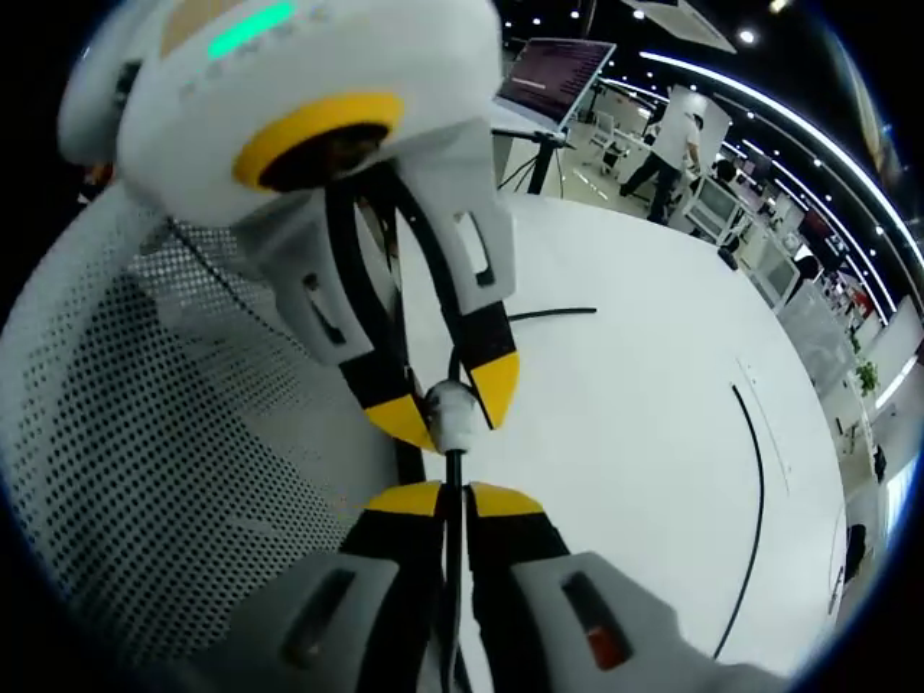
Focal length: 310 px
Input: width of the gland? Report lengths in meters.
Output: 0.020 metres, roughly.
